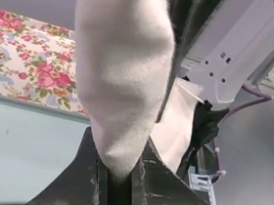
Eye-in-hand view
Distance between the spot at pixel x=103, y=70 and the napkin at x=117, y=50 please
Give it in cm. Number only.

0.6

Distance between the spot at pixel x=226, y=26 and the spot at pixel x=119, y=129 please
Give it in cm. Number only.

80.1

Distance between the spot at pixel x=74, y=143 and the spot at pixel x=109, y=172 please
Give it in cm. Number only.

48.4

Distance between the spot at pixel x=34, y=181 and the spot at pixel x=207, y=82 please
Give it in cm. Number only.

26.3

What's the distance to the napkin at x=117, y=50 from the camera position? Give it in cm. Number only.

8.7

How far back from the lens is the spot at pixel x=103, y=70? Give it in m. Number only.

0.090

